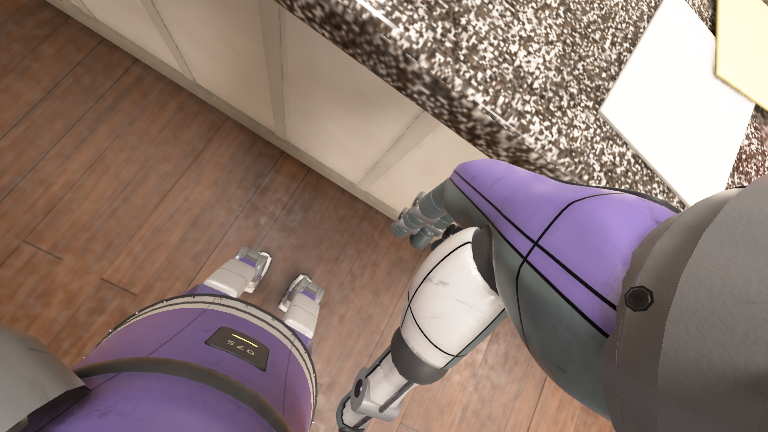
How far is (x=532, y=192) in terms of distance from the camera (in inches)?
3.16

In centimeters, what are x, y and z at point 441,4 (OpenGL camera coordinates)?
(7.1, 26.3, -37.5)

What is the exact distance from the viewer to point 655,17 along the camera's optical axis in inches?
19.17

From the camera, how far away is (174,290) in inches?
48.05

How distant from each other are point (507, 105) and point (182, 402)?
41.8 centimetres

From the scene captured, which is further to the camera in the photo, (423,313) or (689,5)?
(689,5)

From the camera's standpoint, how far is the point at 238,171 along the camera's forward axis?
53.03 inches

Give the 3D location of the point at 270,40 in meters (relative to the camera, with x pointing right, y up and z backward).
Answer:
(-0.274, 0.423, -0.727)

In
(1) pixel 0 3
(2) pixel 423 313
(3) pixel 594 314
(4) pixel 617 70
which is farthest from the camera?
(1) pixel 0 3

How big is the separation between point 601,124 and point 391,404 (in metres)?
0.486

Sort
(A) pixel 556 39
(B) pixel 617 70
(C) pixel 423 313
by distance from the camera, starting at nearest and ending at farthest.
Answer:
(C) pixel 423 313 < (A) pixel 556 39 < (B) pixel 617 70

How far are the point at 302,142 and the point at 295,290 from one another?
0.650m

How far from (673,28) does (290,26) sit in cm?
70.6

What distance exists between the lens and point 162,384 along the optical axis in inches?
5.64

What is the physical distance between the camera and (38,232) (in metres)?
1.119

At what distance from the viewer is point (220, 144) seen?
52.72 inches

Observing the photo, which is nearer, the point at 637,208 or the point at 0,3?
the point at 637,208

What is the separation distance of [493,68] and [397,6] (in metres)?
0.141

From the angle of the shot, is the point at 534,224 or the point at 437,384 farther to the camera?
the point at 437,384

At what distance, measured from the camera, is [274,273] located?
133.8 centimetres

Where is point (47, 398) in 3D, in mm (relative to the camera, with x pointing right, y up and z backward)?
(-107, -58, -96)

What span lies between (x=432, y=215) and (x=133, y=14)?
134.3cm

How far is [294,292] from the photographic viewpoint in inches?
34.44
